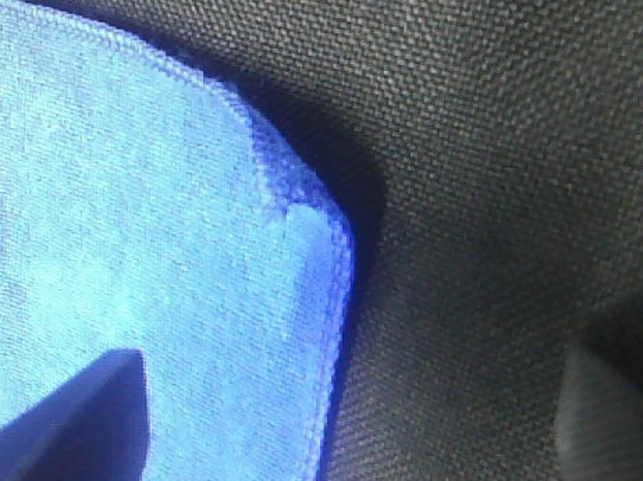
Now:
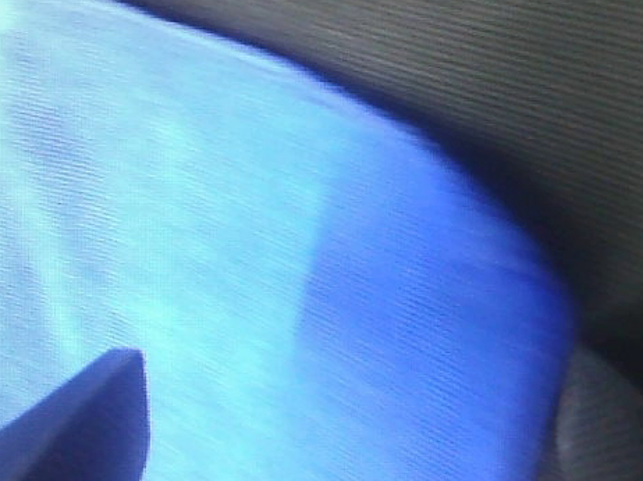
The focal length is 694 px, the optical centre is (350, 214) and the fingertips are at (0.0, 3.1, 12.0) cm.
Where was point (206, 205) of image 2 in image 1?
[80, 170]
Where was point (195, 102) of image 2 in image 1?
[64, 76]
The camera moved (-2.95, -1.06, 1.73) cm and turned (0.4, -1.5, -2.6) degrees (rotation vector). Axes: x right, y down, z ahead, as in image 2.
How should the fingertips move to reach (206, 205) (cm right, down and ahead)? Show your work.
In image 1: (80, 170)
Lens distortion: small
With the camera's turn undone = (80, 170) rotated by (-0.4, 1.5, 2.6) degrees = (103, 164)
Parallax in x = 103 - 206 = -103 px
Pixels from centre = 103 - 350 = -247 px
Depth = (focal length · move right - pixels from centre · move ahead) / parallax = (694 · (-2.95) - (-247) · 1.73) / (-103) = (-2047.3 - (-427.31)) / (-103) = -1619.99 / (-103) = 15.7 cm
Right of the camera = (x - centre x) · depth / focal length = (206 - 350) · 15.7 / 694 = -3.3 cm
Down from the camera = (y - centre y) · depth / focal length = (205 - 214) · 15.7 / 694 = -0.2 cm
From the fingertips = (right, down, depth) - fingertips = (-3.3, -0.2, 15.7) - (0.0, 3.1, 12.0) = (-3.3, -3.3, 3.7) cm
Would the fingertips close on that exact spot? no
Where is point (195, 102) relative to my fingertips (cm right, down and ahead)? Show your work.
In image 1: (64, 76)
Lens distortion: small
With the camera's turn undone = (64, 76) rotated by (-0.4, 1.5, 2.6) degrees = (92, 70)
Parallax in x = 92 - 195 = -103 px
Pixels from centre = 92 - 350 = -258 px
Depth = (focal length · move right - pixels from centre · move ahead) / parallax = (694 · (-2.95) - (-258) · 1.73) / (-103) = (-2047.3 - (-446.34)) / (-103) = -1600.96 / (-103) = 15.5 cm
Right of the camera = (x - centre x) · depth / focal length = (195 - 350) · 15.5 / 694 = -3.5 cm
Down from the camera = (y - centre y) · depth / focal length = (102 - 214) · 15.5 / 694 = -2.5 cm
From the fingertips = (right, down, depth) - fingertips = (-3.5, -2.5, 15.5) - (0.0, 3.1, 12.0) = (-3.5, -5.6, 3.5) cm
Would the fingertips close on that exact spot? no
